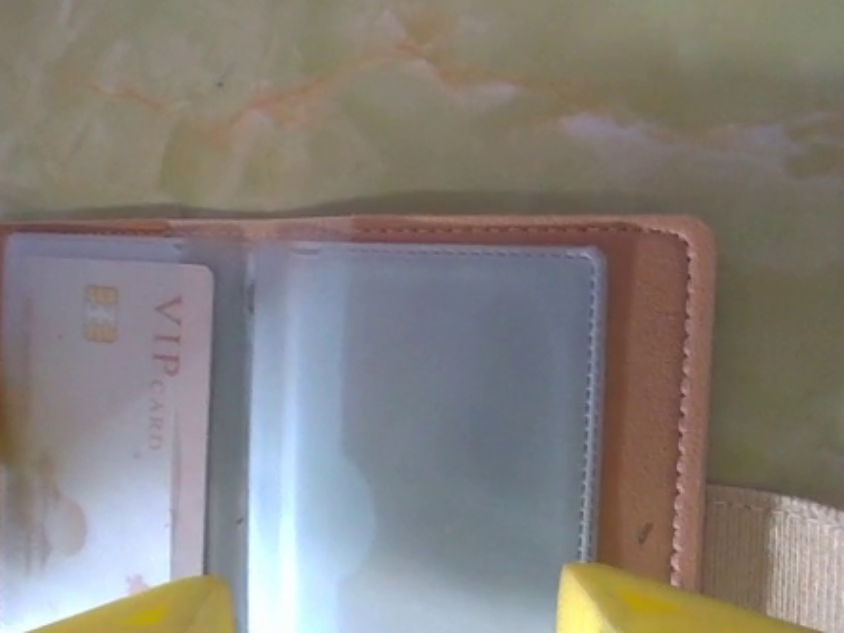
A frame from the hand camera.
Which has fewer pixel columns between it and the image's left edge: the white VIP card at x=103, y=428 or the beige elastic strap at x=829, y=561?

The white VIP card.

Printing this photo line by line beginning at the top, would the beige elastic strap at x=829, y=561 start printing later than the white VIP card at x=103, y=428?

Yes.

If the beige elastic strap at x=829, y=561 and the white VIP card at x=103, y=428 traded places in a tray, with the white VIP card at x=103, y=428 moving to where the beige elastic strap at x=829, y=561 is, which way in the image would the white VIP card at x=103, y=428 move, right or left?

Right.

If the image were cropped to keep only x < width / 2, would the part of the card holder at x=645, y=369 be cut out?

Yes.

